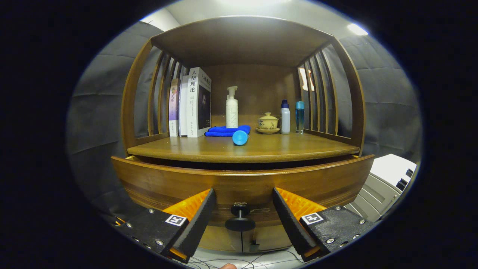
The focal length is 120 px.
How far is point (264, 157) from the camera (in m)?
0.180
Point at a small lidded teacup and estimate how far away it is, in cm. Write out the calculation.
Position in the image: (268, 123)
Endpoints: (258, 123), (278, 123)
Size in pixels = 278 - 258 = 20 px
Physical size ≈ 6.9 cm
Distance = focal length · physical size / size in pixels = 120 · 6.9 / 20 = 41.4 cm
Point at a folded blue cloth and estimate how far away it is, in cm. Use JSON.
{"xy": [224, 130], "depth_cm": 38.3}
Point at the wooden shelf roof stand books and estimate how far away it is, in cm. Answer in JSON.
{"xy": [190, 102], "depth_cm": 33.8}
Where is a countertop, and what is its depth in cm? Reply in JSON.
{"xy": [179, 148], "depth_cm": 22.2}
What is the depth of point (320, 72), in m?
0.288
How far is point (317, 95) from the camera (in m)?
0.344
